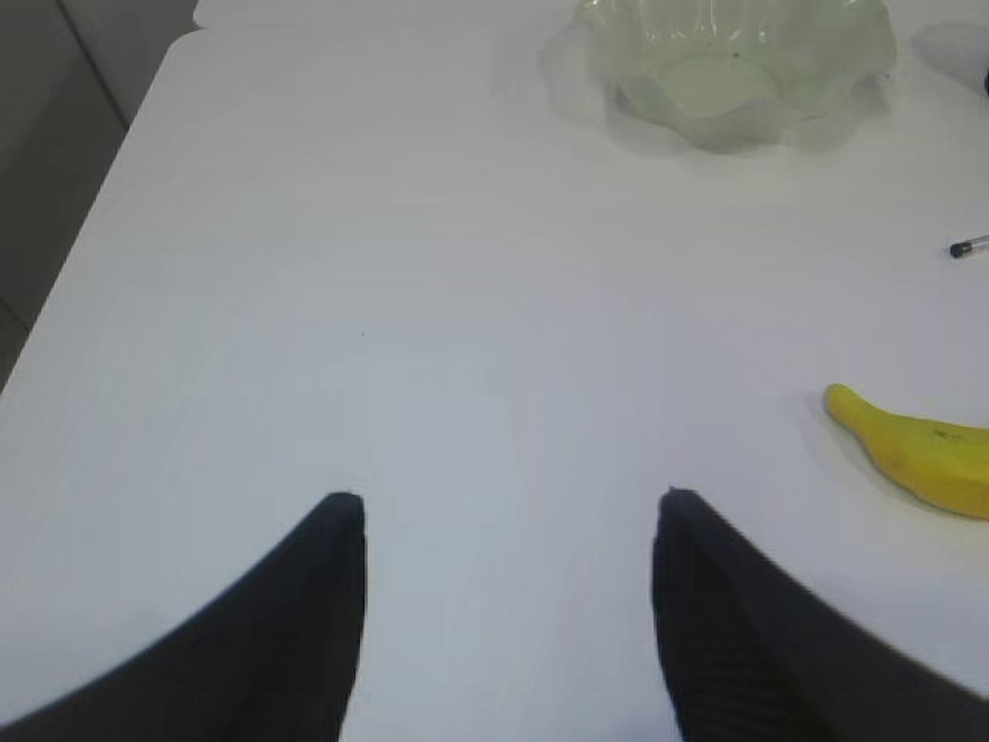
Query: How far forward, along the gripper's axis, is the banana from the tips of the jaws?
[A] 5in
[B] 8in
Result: B
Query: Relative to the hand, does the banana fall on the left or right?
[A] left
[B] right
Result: B
